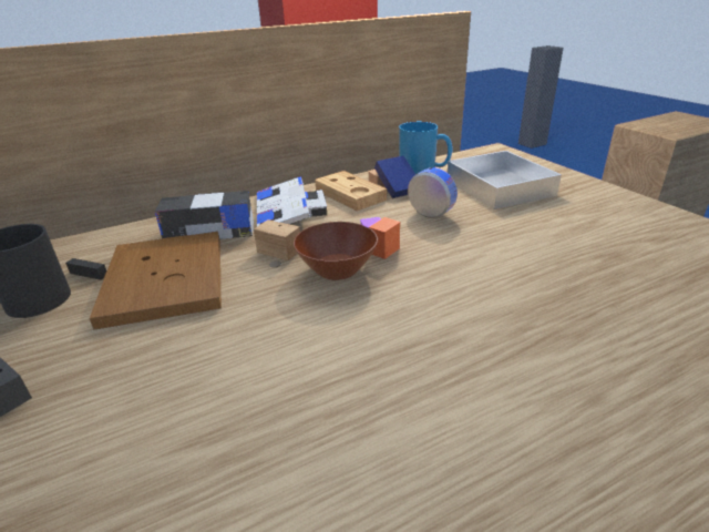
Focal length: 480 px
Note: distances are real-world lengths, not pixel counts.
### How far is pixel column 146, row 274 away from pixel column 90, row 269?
10 centimeters

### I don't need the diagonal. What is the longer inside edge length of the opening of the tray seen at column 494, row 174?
16 centimeters

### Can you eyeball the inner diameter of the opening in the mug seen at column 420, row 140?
8 centimeters

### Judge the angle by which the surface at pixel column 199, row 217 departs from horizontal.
90 deg

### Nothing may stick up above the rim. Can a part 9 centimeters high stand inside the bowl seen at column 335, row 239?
no

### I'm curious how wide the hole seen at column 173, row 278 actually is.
3 centimeters

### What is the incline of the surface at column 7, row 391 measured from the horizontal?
90 deg

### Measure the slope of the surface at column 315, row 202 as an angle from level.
2 deg

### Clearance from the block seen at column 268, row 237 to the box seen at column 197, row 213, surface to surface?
4 centimeters

